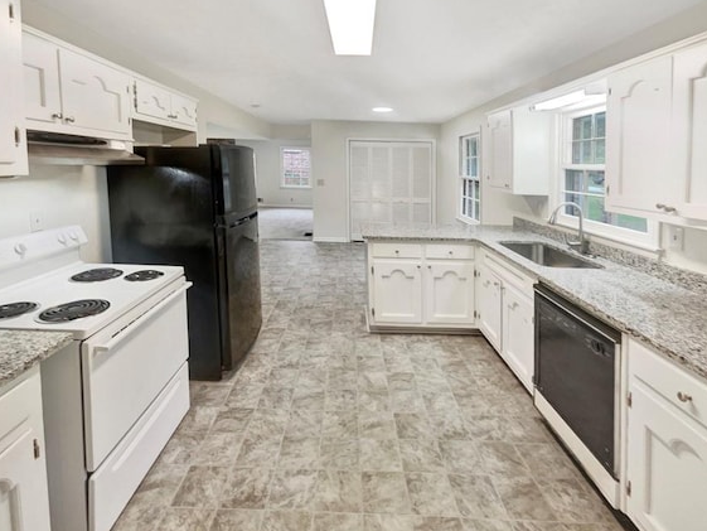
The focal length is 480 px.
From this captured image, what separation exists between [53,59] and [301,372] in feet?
7.73

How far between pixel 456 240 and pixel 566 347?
68.8 inches

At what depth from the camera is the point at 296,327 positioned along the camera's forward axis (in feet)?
14.6

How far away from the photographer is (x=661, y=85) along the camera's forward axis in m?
1.98

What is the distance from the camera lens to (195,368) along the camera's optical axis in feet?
10.8

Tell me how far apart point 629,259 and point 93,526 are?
9.44ft

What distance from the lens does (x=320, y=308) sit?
16.5ft

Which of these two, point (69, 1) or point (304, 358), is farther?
point (304, 358)

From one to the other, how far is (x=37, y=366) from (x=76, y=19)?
82.3 inches

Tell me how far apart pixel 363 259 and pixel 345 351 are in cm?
361

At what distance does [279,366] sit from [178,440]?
1.09 meters

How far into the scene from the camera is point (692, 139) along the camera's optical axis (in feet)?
5.97

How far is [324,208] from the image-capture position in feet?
29.0

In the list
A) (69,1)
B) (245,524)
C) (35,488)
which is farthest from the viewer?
(69,1)

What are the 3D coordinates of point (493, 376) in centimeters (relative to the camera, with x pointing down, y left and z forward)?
(76, -96, 336)

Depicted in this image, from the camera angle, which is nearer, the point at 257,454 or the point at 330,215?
the point at 257,454

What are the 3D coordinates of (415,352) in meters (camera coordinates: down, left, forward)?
(0.68, -0.48, 3.83)

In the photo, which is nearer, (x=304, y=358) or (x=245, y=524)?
(x=245, y=524)

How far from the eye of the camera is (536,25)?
8.66ft

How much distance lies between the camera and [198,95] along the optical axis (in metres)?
4.98

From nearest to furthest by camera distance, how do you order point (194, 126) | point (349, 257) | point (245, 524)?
1. point (245, 524)
2. point (194, 126)
3. point (349, 257)

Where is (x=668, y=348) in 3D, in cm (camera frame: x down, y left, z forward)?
(26, -100, 155)

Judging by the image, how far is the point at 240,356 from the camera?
3.53 metres
